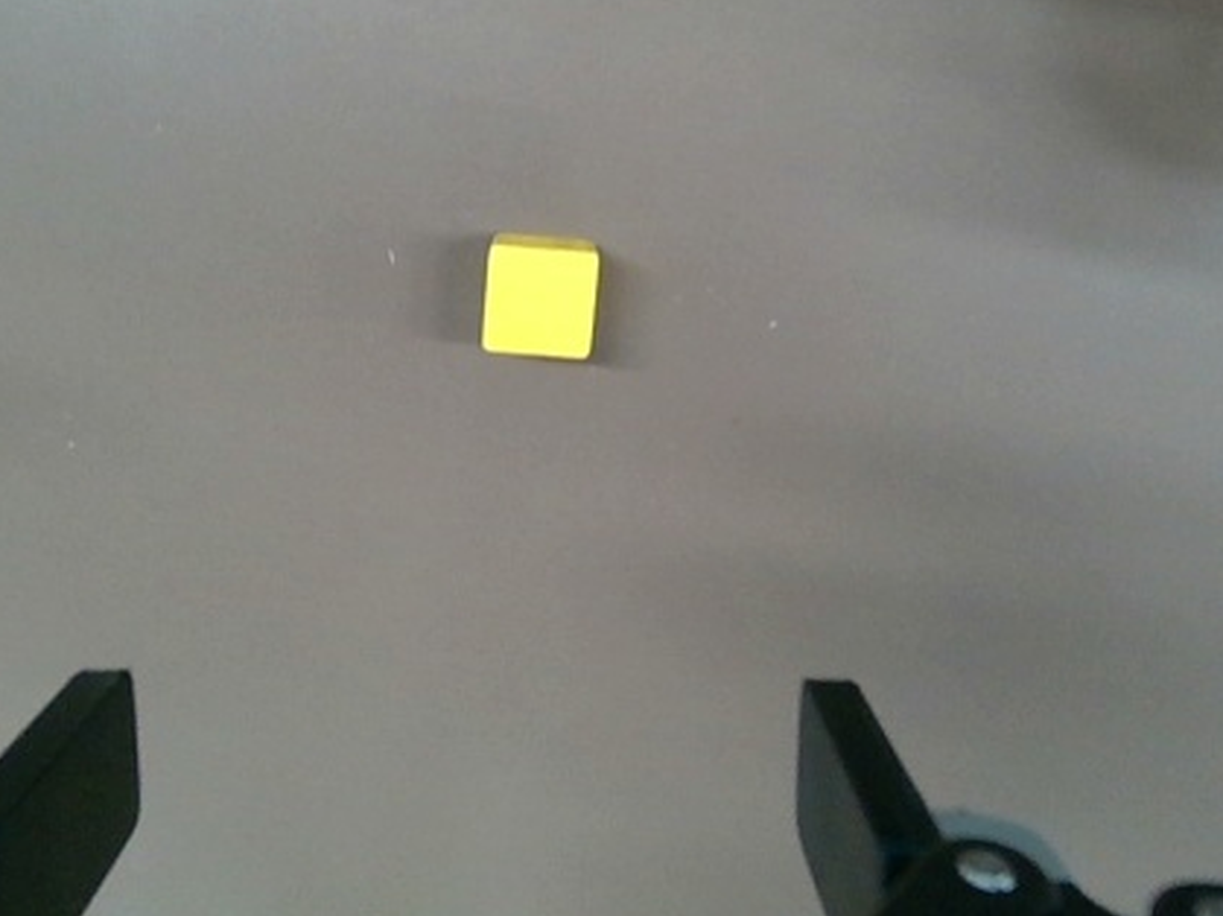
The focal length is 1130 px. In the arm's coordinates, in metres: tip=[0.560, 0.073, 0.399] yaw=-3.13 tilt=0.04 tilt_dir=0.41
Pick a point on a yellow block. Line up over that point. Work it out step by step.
Yellow block: at (541, 278)
Spot straight below the gripper: (550, 323)
Error right in the picture ~ -0.004 m
Error up in the picture ~ 0.021 m
Picture right, in the arm's axes = (cos(yaw), sin(yaw)) = (cos(-3.13), sin(-3.13)) = (-1.000, -0.012)
Picture up, in the arm's axes = (-sin(yaw), cos(yaw)) = (0.012, -1.000)
Move = error right * picture right + error up * picture up = -0.004 * (-1.000, -0.012) + 0.021 * (0.012, -1.000) = (0.004, -0.021) m
New position = tip + move = (0.560, 0.073) + (0.004, -0.021) = (0.564, 0.052) m
Length of the move = sqrt(0.004**2 + (-0.021)**2) = 0.021 m
Lined up before moving (within 0.02 m)? 0.021 >= 0.02, so no
